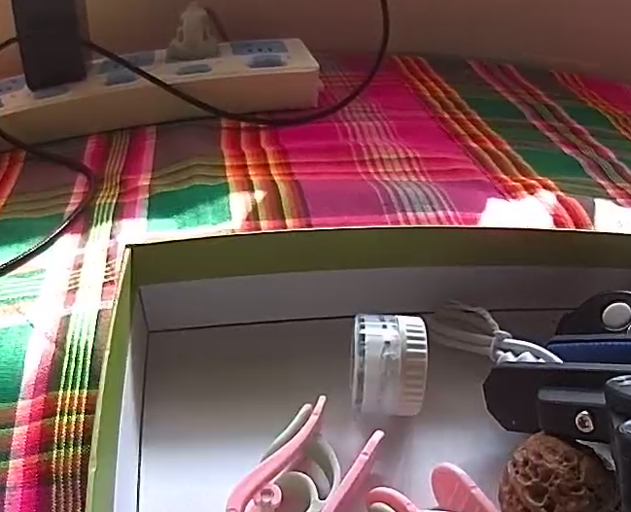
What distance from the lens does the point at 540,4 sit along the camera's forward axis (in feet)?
1.462

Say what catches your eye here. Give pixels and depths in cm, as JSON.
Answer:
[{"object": "white jar", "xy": [388, 364], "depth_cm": 14.6}, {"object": "power strip", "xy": [112, 96], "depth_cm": 31.7}]

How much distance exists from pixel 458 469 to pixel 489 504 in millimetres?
12

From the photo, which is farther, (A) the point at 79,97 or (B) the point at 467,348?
(A) the point at 79,97

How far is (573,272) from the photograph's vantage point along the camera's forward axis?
0.628 ft

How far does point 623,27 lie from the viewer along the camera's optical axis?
46.1cm

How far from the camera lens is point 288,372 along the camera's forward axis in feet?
0.567

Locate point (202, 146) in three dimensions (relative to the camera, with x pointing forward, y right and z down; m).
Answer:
(0.301, -0.057, -0.058)

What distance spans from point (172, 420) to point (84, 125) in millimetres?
224

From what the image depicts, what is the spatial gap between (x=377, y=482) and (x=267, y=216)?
12.8cm

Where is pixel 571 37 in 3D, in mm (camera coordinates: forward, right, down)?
(464, 212, -202)

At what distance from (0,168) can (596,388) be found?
1.001 feet

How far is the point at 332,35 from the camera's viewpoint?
17.46 inches

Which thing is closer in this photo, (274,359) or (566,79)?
(274,359)

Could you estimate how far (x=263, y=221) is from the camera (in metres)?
0.240

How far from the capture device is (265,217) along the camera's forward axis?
24.2 centimetres

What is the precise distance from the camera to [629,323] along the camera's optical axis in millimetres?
166

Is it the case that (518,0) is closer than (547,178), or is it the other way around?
(547,178)
